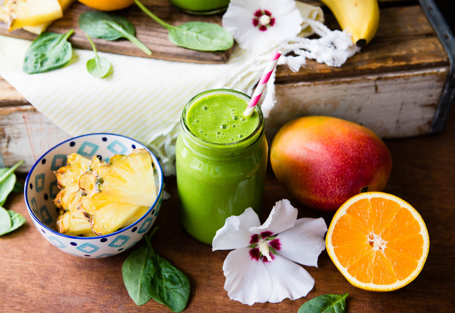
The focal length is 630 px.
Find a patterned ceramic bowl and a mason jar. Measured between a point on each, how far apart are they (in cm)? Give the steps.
Patterned ceramic bowl: pixel (49, 189), depth ≈ 59.2 cm
Mason jar: pixel (218, 171), depth ≈ 52.2 cm
Offset in the image plane ≈ 16.0 cm
Depth offset = 59.2 - 52.2 = 7.0 cm
Straight-line distance = √(offset in the image plane² + depth offset²) = √(16.0² + 7.0²) = 17.5 cm
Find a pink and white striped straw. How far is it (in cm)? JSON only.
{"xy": [262, 82], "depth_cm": 51.3}
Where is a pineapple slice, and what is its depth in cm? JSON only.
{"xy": [106, 213], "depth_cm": 53.0}
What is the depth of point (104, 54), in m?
0.62
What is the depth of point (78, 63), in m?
0.61
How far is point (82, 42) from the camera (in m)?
0.62
